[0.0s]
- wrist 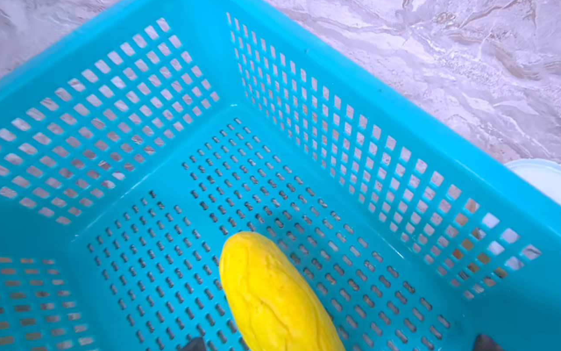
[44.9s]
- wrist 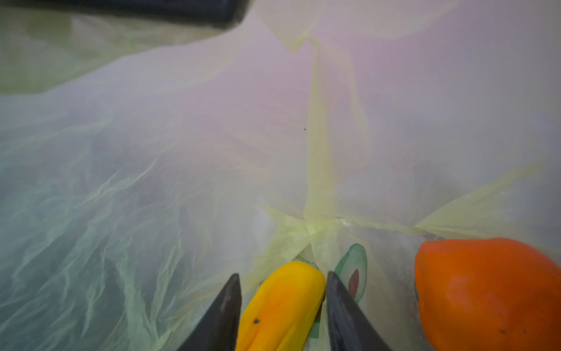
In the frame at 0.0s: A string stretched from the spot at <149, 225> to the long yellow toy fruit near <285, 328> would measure 16.4 centimeters.
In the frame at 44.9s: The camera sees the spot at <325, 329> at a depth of 16.3 centimeters.
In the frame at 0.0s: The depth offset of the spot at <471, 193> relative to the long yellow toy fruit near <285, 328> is -4.0 centimeters.
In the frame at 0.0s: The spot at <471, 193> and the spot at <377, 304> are 11.1 centimeters apart.
